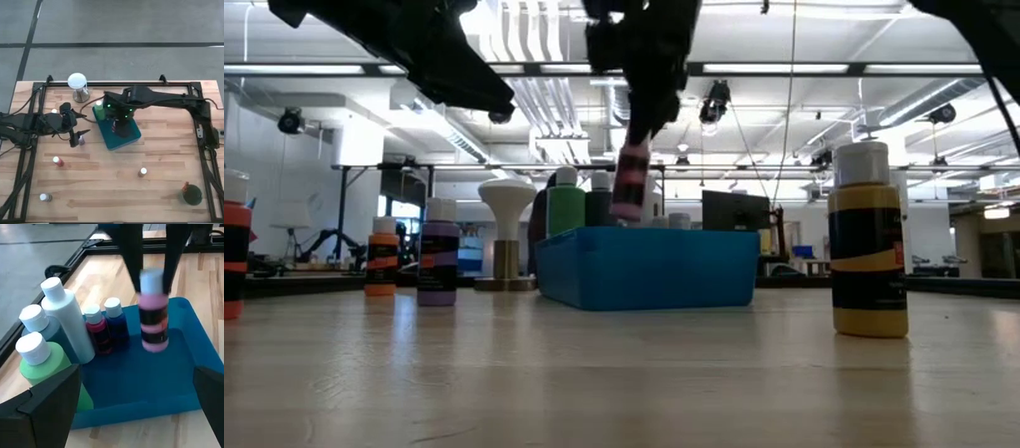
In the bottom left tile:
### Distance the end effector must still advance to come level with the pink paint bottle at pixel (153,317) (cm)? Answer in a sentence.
The along-axis distance from the fingertips to the pink paint bottle at pixel (153,317) works out to 12.1 centimeters.

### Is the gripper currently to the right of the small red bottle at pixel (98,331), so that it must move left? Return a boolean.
true

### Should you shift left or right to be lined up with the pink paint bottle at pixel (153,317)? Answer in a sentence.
To bring the tool in line with the pink paint bottle at pixel (153,317), nudge it right.

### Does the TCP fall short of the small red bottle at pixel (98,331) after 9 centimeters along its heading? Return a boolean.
true

